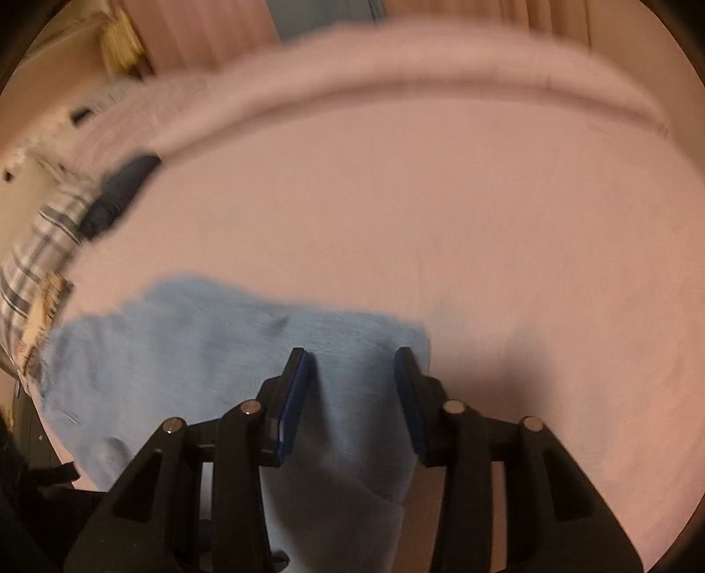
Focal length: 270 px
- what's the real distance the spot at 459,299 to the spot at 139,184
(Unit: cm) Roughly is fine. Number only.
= 64
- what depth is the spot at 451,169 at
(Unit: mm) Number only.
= 223
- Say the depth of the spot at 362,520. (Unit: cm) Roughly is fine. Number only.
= 9
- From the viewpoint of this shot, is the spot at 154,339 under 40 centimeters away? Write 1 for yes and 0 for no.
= 1
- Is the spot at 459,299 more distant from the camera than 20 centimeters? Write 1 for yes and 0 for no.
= 0
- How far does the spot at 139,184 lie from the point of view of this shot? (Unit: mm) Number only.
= 416
